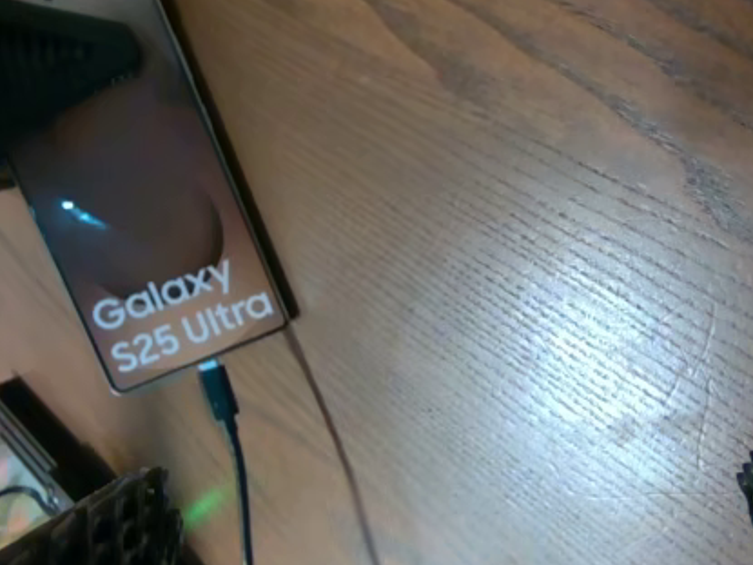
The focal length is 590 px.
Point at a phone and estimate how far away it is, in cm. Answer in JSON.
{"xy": [122, 171], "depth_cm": 23.9}
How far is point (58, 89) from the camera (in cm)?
21.6
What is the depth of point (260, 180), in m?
0.244
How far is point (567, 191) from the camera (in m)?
0.171
